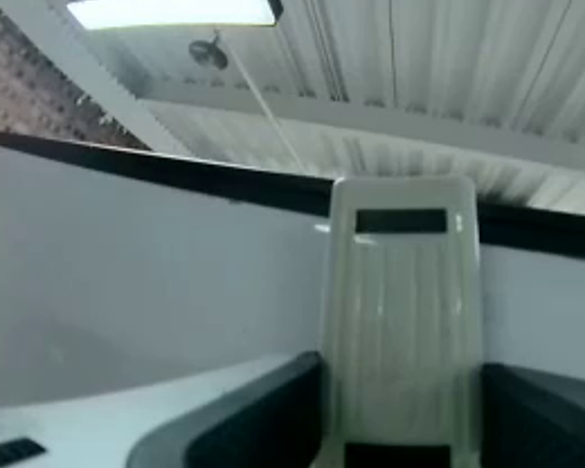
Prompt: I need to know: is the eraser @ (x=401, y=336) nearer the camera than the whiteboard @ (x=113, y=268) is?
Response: yes

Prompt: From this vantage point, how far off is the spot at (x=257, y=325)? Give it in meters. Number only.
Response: 0.174

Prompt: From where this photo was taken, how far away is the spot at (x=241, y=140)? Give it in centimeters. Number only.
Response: 343.6

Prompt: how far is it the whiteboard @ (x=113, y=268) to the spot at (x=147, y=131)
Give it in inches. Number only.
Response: 123.4

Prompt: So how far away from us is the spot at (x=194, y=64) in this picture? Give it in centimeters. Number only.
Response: 235.7

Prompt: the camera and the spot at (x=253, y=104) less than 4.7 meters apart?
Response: yes

